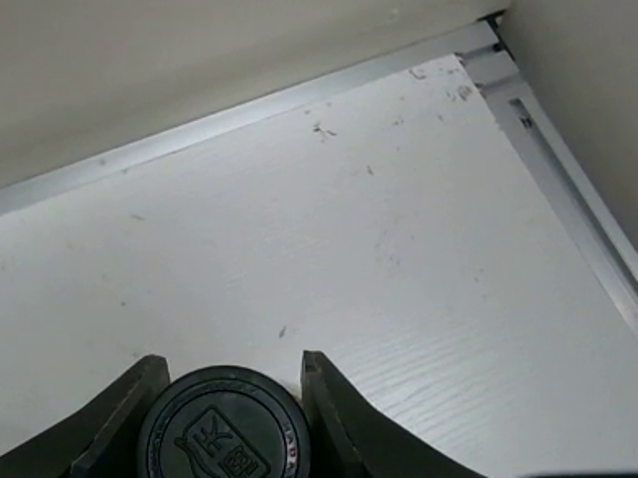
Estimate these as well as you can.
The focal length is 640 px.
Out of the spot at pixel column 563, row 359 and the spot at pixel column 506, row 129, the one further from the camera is the spot at pixel column 506, row 129.
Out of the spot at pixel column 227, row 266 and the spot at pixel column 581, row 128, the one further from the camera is the spot at pixel column 581, row 128.
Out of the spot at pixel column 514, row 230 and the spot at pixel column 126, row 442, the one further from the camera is the spot at pixel column 514, row 230.
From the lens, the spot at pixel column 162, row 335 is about 37 cm away.
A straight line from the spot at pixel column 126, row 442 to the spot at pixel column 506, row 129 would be 40 cm long.
